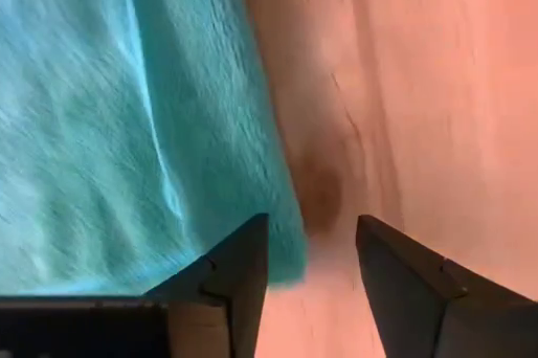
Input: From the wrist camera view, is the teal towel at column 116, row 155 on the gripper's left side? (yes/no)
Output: Yes.
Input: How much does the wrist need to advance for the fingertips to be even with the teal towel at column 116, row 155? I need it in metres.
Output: 0.033 m.
